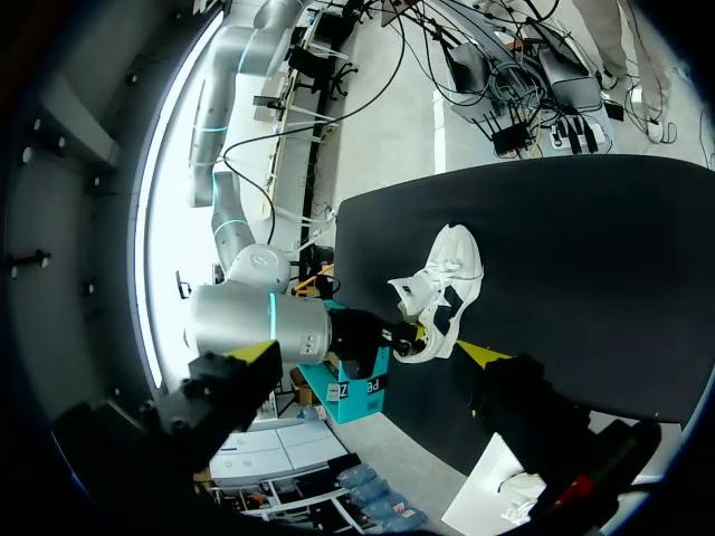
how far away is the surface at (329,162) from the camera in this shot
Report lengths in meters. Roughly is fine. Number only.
3.00
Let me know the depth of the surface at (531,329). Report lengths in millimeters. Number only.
310
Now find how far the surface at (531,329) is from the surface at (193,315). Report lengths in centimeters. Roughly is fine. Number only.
49
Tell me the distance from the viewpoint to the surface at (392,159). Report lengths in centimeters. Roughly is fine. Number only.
187
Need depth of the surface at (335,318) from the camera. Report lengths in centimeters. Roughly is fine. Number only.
33
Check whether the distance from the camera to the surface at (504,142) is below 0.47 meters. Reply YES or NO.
NO
